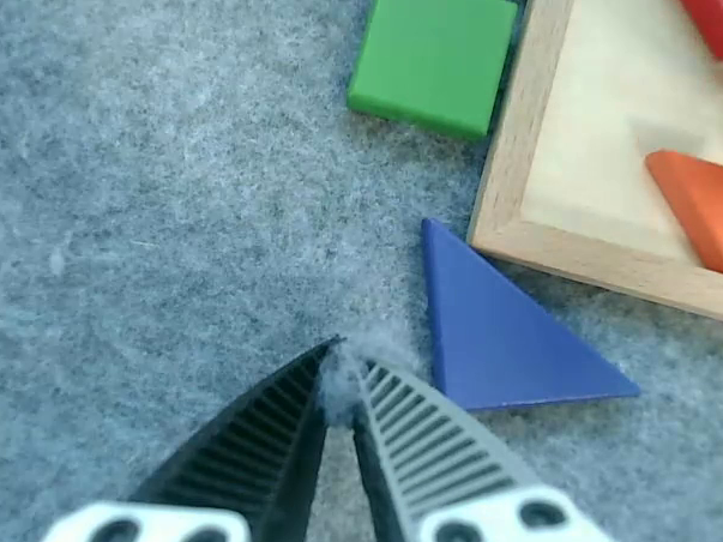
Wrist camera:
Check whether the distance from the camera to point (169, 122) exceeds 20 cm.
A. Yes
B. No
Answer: B.
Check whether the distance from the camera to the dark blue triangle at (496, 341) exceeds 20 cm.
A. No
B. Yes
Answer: A.
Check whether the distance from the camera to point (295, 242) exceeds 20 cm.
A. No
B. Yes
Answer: A.
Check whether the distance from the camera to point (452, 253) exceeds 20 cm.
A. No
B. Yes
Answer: A.
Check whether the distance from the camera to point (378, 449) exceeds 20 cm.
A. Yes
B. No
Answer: B.
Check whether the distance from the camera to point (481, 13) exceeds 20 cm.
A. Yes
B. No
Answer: B.
